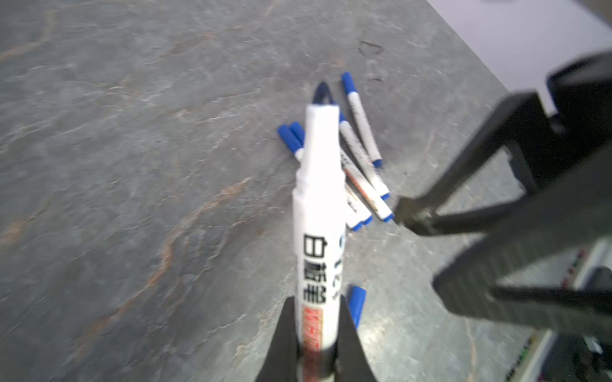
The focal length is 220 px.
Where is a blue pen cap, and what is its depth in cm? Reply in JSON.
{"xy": [287, 137], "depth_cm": 24.5}
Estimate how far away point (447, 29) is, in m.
0.439
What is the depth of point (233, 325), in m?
0.180
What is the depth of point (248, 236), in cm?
20.8
